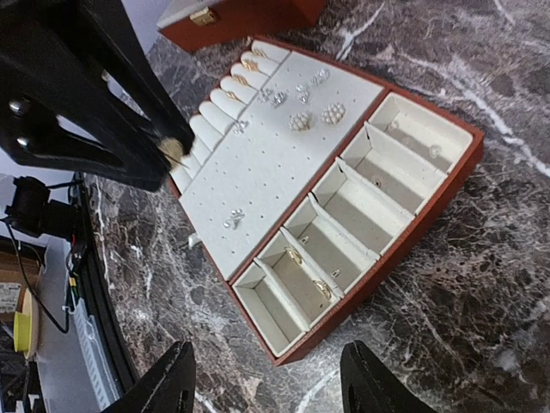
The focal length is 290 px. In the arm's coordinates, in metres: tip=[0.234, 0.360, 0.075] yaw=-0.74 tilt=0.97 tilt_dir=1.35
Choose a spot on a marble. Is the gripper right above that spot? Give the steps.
Marble: at (457, 322)
Where the gripper would land: (343, 338)
Offset right in the image ~ 0.062 m
Offset up in the image ~ 0.004 m
Image right, in the arm's axes = (cos(yaw), sin(yaw)) = (cos(-0.74), sin(-0.74)) = (0.738, -0.674)
Image up, in the arm's axes = (-sin(yaw), cos(yaw)) = (0.674, 0.738)
Move = offset right * image right + offset up * image up = 0.062 * (0.738, -0.674) + 0.004 * (0.674, 0.738) = (0.048, -0.039) m
New position = tip + move = (0.234, 0.360) + (0.048, -0.039) = (0.282, 0.321) m
Length of the move = sqrt(0.048**2 + (-0.039)**2) = 0.062 m
Lined up (within 0.02 m)? 0.062 >= 0.02, so no
